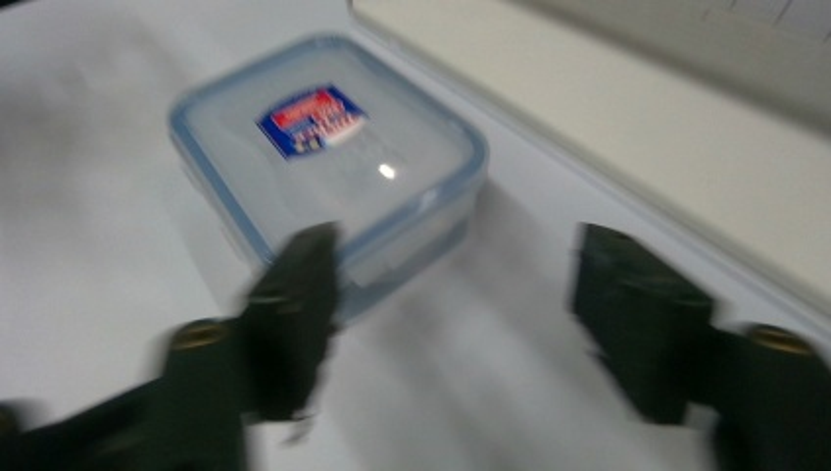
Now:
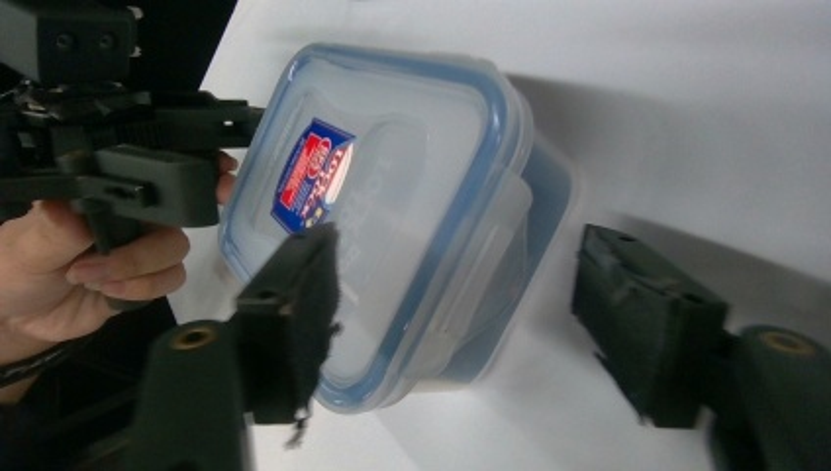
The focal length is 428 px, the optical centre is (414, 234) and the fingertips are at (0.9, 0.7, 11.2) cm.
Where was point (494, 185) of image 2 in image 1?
[460, 194]
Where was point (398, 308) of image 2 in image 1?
[363, 231]
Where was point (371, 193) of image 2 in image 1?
[369, 155]
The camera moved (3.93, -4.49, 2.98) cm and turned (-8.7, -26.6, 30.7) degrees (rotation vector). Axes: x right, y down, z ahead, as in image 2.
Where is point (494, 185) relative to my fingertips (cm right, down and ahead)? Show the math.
Match in image 1: (460, 194)
Lens distortion: small
Corrected for the turn = (460, 194) rotated by (8.7, 26.6, -30.7) degrees = (629, 36)
Parallax in y = 36 - 185 = -149 px
Pixels from centre = 36 - 234 = -198 px
Depth = (focal length · move down - pixels from centre · move ahead) / parallax = (428 · (-4.49) - (-198) · 2.98) / (-149) = (-1921.72 - (-590.04)) / (-149) = -1331.68 / (-149) = 8.9 cm
Right of the camera = (x - centre x) · depth / focal length = (494 - 414) · 8.9 / 428 = 1.7 cm
Down from the camera = (y - centre y) · depth / focal length = (185 - 234) · 8.9 / 428 = -1.0 cm
From the fingertips = (right, down, depth) - fingertips = (1.7, -1.0, 8.9) - (0.9, 0.7, 11.2) = (0.8, -1.7, -2.3) cm
Between the fingers? no
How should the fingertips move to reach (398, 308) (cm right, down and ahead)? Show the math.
Match in image 1: (363, 231)
Lens distortion: small
Corrected for the turn = (363, 231) rotated by (8.7, 26.6, -30.7) degrees = (547, 139)
Parallax in y = 139 - 308 = -169 px
Pixels from centre = 139 - 234 = -95 px
Depth = (focal length · move down - pixels from centre · move ahead) / parallax = (428 · (-4.49) - (-95) · 2.98) / (-169) = (-1921.72 - (-283.1)) / (-169) = -1638.62 / (-169) = 9.7 cm
Right of the camera = (x - centre x) · depth / focal length = (398 - 414) · 9.7 / 428 = -0.4 cm
Down from the camera = (y - centre y) · depth / focal length = (308 - 234) · 9.7 / 428 = 1.7 cm
From the fingertips = (right, down, depth) - fingertips = (-0.4, 1.7, 9.7) - (0.9, 0.7, 11.2) = (-1.3, 1.0, -1.5) cm
Between the fingers? yes
